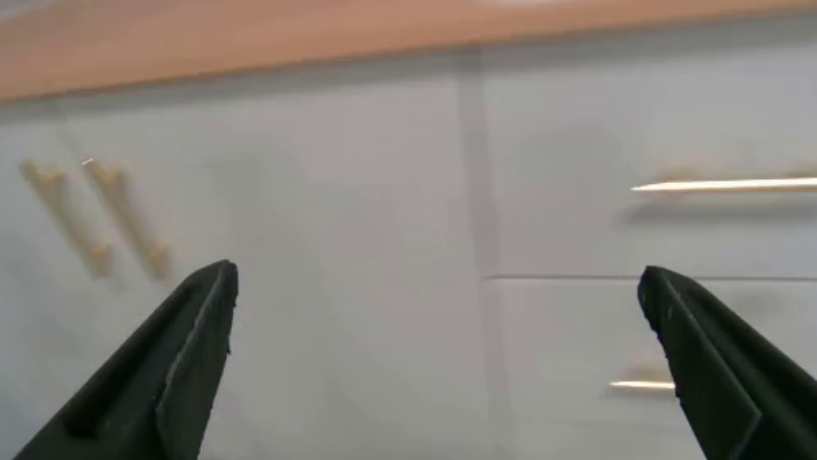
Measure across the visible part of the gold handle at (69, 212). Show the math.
Actual size ≈ 13.1 cm
Opposite edges: (42, 173), (108, 270)
Apparent size = sqrt((108 - 42)^2 + (270 - 173)^2) = 117 px
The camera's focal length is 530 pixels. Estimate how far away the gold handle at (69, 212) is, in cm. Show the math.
Depth = focal length * actual size / apparent size = 530 * 13.1 / 117 = 59.3 cm
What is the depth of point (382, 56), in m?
0.410
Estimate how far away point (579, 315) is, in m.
0.535
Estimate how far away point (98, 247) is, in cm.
62.0
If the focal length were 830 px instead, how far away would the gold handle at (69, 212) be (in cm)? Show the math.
Depth = focal length * actual size / apparent size = 830 * 13.1 / 117 = 92.9 cm
